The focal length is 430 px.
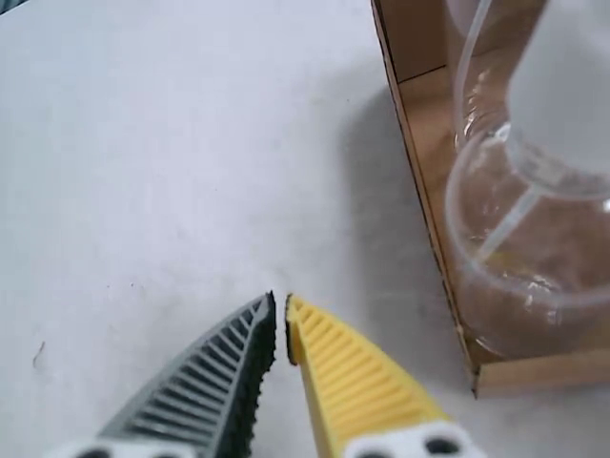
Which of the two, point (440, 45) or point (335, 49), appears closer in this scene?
point (440, 45)

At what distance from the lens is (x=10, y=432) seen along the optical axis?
20.6 cm

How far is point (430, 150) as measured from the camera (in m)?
0.196

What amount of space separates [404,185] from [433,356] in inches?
2.94

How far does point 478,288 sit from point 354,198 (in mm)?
67

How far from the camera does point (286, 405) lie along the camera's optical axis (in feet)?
0.559

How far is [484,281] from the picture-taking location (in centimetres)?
16.5

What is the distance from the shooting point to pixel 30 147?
0.292m

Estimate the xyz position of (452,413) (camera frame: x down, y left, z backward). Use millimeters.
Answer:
(64, -51, -152)

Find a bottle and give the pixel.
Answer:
[535, 248]

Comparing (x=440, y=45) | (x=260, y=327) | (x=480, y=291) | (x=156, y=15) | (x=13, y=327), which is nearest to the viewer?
(x=260, y=327)

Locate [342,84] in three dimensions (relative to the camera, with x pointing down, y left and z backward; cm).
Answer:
(-7.7, -1.9, -23.0)

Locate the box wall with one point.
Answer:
(419, 180)

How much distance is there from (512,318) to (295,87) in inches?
6.30

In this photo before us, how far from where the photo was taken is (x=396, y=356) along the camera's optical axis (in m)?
0.165

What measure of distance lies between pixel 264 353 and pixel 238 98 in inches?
6.86

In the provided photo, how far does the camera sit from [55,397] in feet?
0.677

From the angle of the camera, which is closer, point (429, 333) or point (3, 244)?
point (429, 333)

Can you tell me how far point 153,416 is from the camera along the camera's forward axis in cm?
8.7
